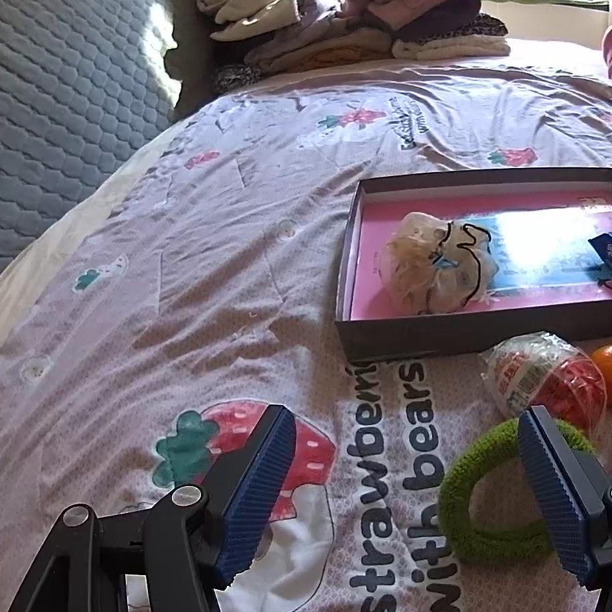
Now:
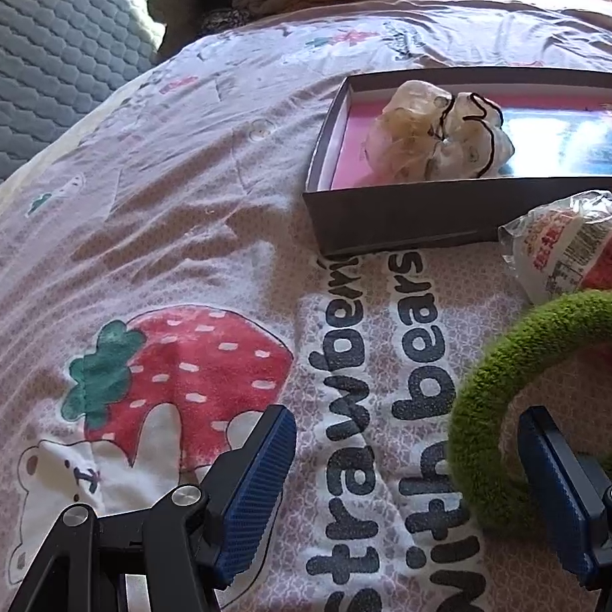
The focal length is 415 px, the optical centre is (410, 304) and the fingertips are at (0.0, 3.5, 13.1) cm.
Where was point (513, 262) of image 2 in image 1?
[487, 380]
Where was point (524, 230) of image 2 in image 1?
[494, 361]
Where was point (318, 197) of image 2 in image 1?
[344, 324]
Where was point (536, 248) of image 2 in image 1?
[500, 378]
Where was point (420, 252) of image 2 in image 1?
[422, 362]
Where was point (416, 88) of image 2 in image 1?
[418, 220]
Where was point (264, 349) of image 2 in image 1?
[313, 440]
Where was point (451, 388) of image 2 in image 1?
[441, 470]
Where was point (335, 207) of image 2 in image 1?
[357, 332]
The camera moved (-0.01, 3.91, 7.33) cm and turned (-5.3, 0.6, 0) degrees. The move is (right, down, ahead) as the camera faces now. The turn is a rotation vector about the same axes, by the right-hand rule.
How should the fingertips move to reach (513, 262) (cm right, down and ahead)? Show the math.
Same point in image 1: (487, 380)
Lens distortion: small
With the camera's turn undone = (487, 380) rotated by (5.3, -0.6, 0) degrees = (482, 341)
Shift in y = 341 − 262 = 79 px
Pixels from centre = 341 − 304 = 37 px
Depth = (focal length × move down − pixels from centre × move ahead) / shift = (415 × 3.91 − 37 × 7.33) / 79 = (1622.65 − 271.21) / 79 = 1351.44 / 79 = 17.1 cm
Right of the camera = (x − centre x) × depth / focal length = (513 − 410) × 17.1 / 415 = 4.2 cm
Down from the camera = (y − centre y) × depth / focal length = (262 − 304) × 17.1 / 415 = -1.7 cm
From the fingertips = (right, down, depth) − fingertips = (4.2, -1.7, 17.1) − (0.0, 3.5, 13.1) = (4.2, -5.2, 4.0) cm
Between the fingers? no
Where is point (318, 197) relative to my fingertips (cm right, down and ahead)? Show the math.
Same point in image 1: (344, 324)
Lens distortion: small
With the camera's turn undone = (344, 324) rotated by (5.3, -0.6, 0) degrees = (340, 286)
Shift in y = 286 − 197 = 89 px
Pixels from centre = 286 − 304 = -18 px
Depth = (focal length × move down − pixels from centre × move ahead) / shift = (415 × 3.91 − (-18) × 7.33) / 89 = (1622.65 − (-131.94)) / 89 = 1754.59 / 89 = 19.7 cm
Right of the camera ≈ -4.6 cm
Down from the camera ≈ -5.3 cm
From the fingertips = (right, down, depth) − fingertips = (-4.6, -5.3, 19.7) − (0.0, 3.5, 13.1) = (-4.6, -8.8, 6.6) cm
Between the fingers? no
